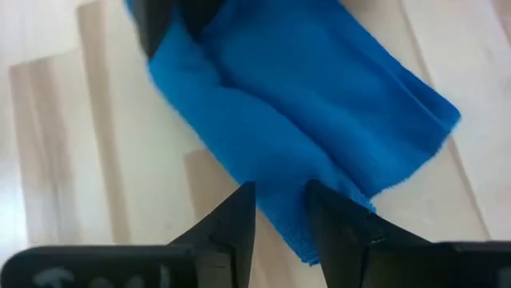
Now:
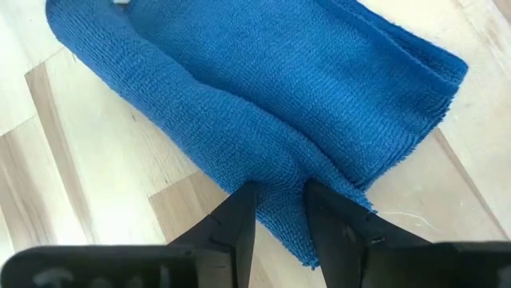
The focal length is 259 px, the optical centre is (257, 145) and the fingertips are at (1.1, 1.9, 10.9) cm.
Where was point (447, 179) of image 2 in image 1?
[453, 191]
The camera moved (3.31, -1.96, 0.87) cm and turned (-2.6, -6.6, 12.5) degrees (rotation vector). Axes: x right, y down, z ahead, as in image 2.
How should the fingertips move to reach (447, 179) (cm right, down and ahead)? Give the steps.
In image 1: (453, 191)
Lens distortion: small
Without the rotation = (453, 191) rotated by (2.6, 6.6, -12.5) degrees = (508, 132)
Parallax in x = 508 - 447 = 61 px
Pixels from centre = 508 - 257 = 251 px
Depth = (focal length * move right - pixels from centre * move ahead) / parallax = (259 * 3.31 - 251 * 0.87) / 61 = (857.29 - 218.37) / 61 = 638.92 / 61 = 10.5 cm
Right of the camera = (x - centre x) * depth / focal length = (447 - 257) * 10.5 / 259 = 7.7 cm
Down from the camera = (y - centre y) * depth / focal length = (179 - 145) * 10.5 / 259 = 1.4 cm
Offset = (right, down, depth) - fingertips = (7.7, 1.4, 10.5) - (1.1, 1.9, 10.9) = (6.6, -0.5, -0.4) cm
Between the fingers? no
